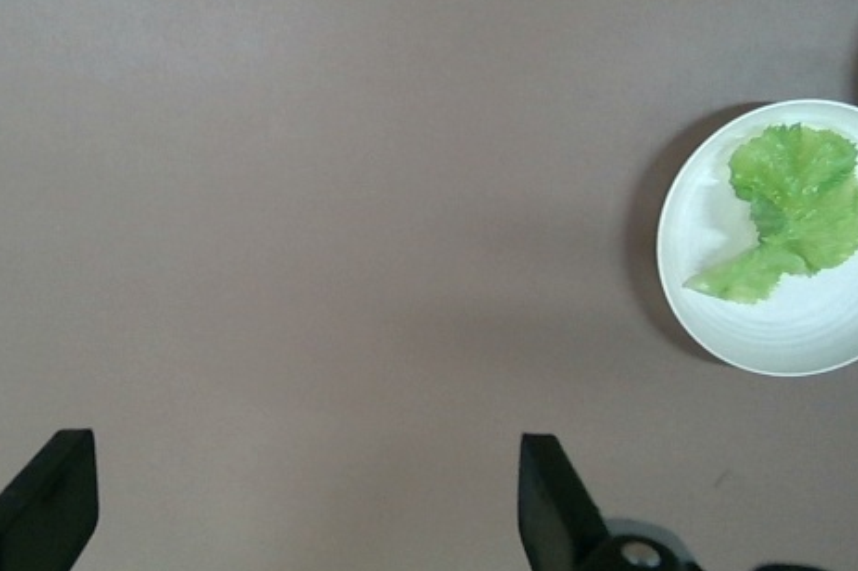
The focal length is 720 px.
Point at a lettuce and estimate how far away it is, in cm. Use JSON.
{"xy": [794, 171], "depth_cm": 57.9}
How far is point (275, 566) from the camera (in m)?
0.649
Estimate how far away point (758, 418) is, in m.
0.619
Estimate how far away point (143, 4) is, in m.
0.588
